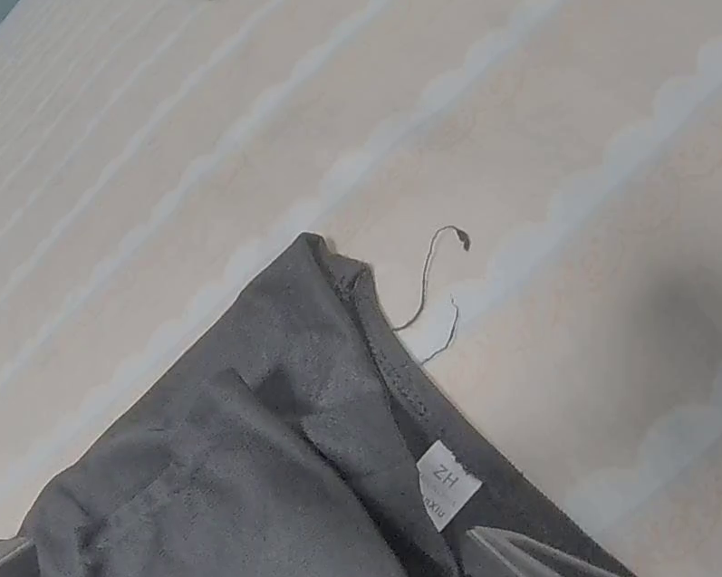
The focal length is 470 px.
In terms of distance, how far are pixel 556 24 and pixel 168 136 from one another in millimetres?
223

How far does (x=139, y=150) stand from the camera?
0.280m

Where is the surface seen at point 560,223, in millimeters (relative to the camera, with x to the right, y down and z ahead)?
(69, -22, 162)

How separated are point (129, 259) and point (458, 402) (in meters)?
0.193

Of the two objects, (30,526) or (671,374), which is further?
(30,526)

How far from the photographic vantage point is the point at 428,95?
20.2 centimetres

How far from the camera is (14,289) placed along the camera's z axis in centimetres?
29.2

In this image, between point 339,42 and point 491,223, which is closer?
point 491,223

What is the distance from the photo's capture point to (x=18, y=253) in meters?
0.310

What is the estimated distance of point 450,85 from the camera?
199 mm

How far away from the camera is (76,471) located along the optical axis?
190 mm

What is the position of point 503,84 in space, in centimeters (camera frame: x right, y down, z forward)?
(6.1, -8.3, 18.9)

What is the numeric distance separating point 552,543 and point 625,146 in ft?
0.433

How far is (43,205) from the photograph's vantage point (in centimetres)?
31.8

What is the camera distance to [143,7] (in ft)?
1.233

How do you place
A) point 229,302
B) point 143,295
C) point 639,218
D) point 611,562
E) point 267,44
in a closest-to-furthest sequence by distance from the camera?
point 611,562, point 639,218, point 229,302, point 143,295, point 267,44

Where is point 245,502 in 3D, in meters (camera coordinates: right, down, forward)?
(-0.038, 0.075, 0.150)

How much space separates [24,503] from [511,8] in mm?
367

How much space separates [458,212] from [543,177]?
0.033m

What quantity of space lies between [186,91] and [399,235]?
0.637 ft

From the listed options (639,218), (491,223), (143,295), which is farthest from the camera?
(143,295)

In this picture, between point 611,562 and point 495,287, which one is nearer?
point 611,562

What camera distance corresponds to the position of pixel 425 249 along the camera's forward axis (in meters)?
0.178
